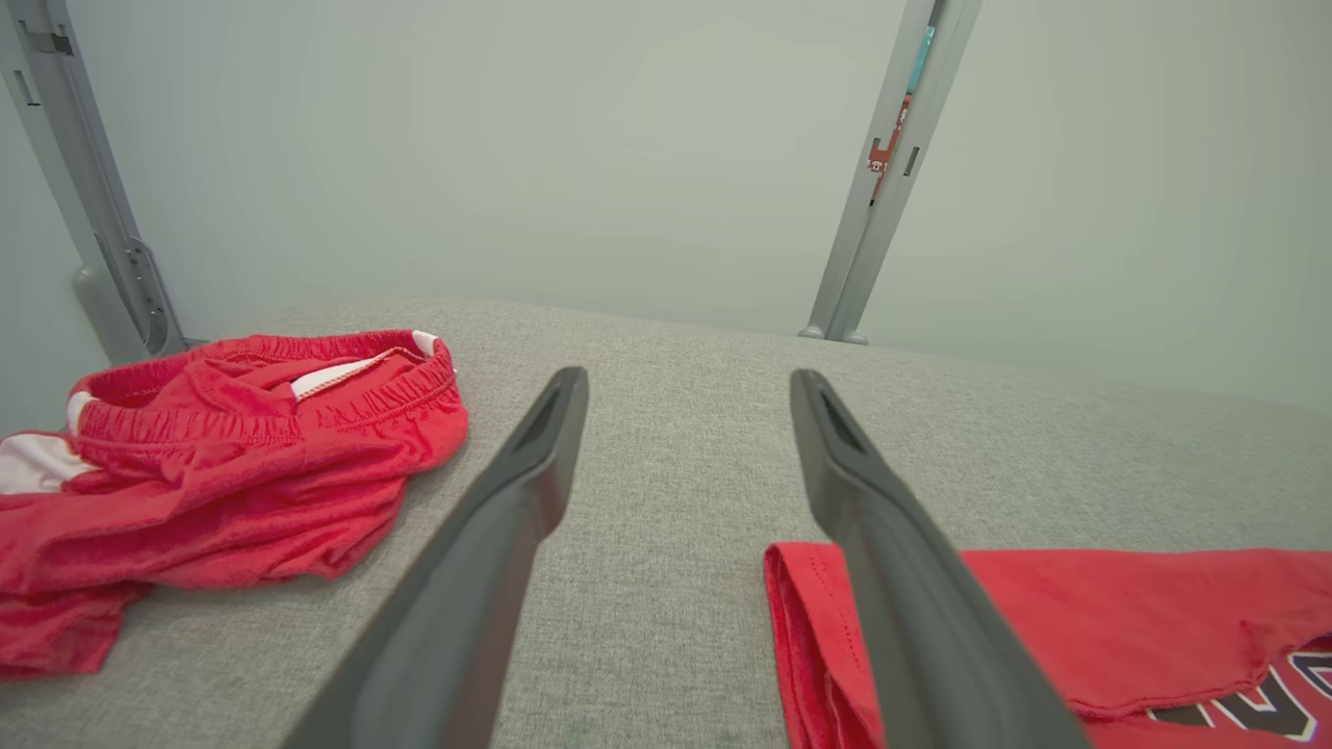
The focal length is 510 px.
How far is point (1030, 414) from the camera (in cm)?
36.1
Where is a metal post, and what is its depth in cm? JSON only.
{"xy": [894, 181], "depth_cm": 63.4}
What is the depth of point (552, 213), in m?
0.658
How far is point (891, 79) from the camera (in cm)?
57.5
